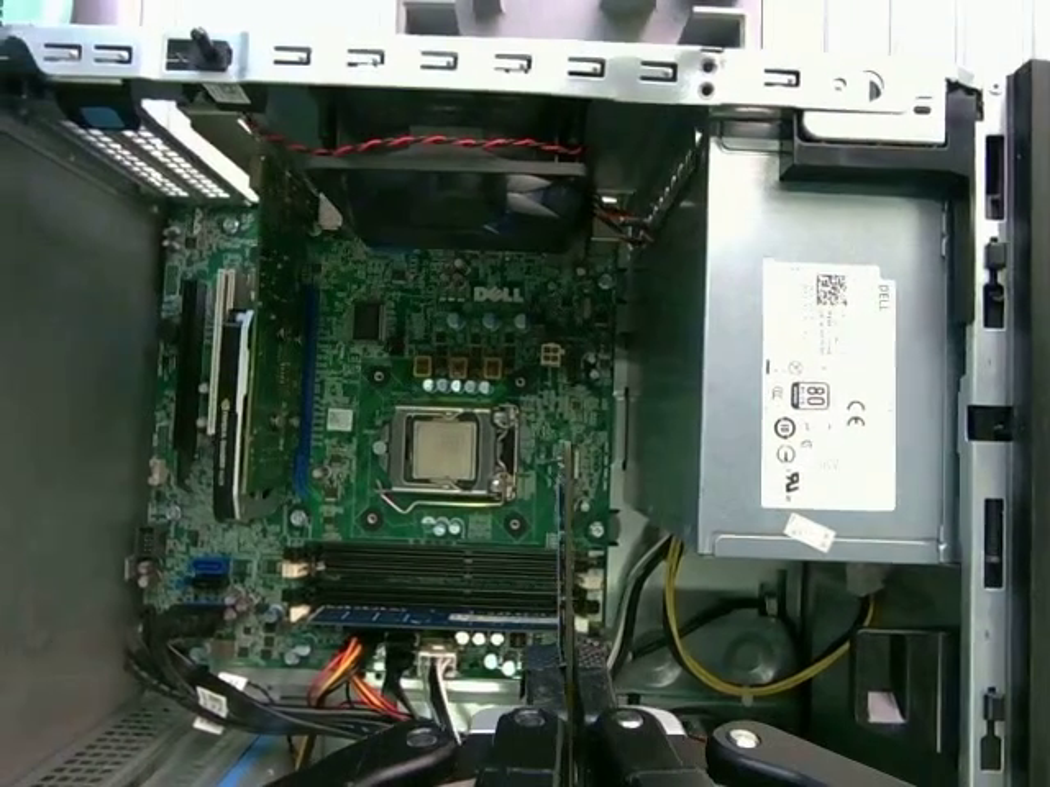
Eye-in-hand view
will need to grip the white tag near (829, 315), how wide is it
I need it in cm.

4.2

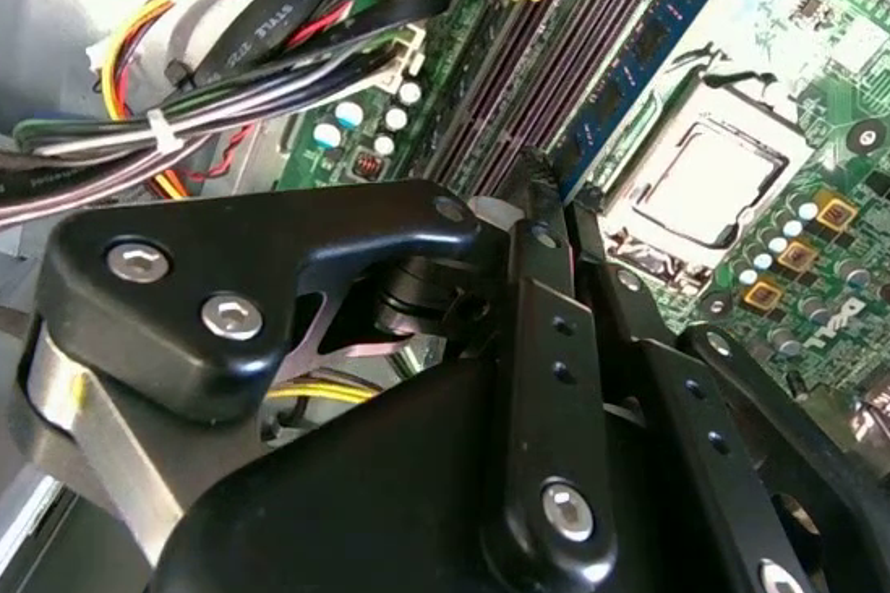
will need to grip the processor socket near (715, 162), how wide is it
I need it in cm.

5.5

